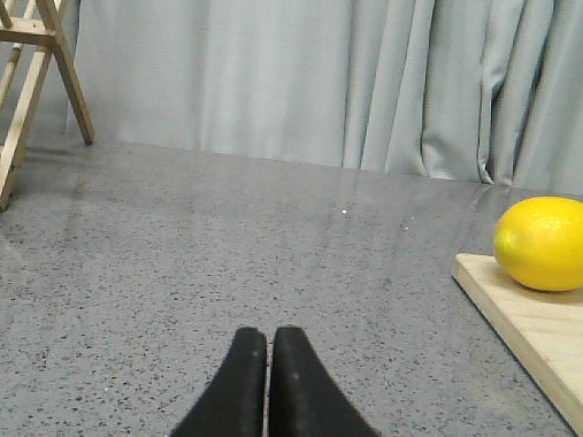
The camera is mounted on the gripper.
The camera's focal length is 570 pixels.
### Is the spot at x=124, y=397 nearer to the point the photo was taken from than the spot at x=398, y=293?
yep

### How far is the spot at x=124, y=397 to the spot at x=398, y=293, in cm? Number only.
21.8

### For this image, is the camera closer to the spot at x=268, y=273 or not, when compared with the spot at x=178, y=347?
nope

### Which is the closer of the two, the spot at x=250, y=323 or the spot at x=285, y=152?
spot at x=250, y=323

### Does the gap between the lens and the spot at x=496, y=292 exceed 25 centimetres?
yep

